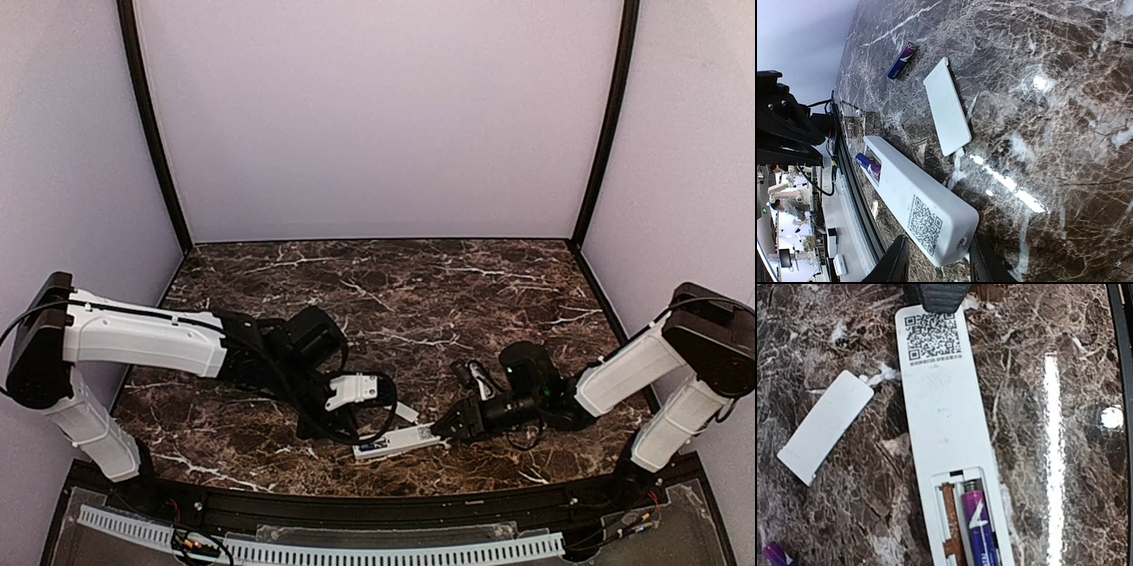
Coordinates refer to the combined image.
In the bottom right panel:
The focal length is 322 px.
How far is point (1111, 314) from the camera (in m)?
0.18
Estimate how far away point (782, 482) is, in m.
0.15
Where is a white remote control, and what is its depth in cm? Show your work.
Position in the image: (943, 415)
Edges: (913, 461), (992, 446)
Apparent size = sqrt((992 - 913)^2 + (461 - 446)^2) = 80 px
True size ≈ 3.5 cm
Depth = focal length * true size / apparent size = 322 * 3.5 / 80 = 14.1 cm
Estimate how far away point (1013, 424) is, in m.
0.17
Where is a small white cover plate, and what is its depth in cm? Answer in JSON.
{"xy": [826, 426], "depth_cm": 15.4}
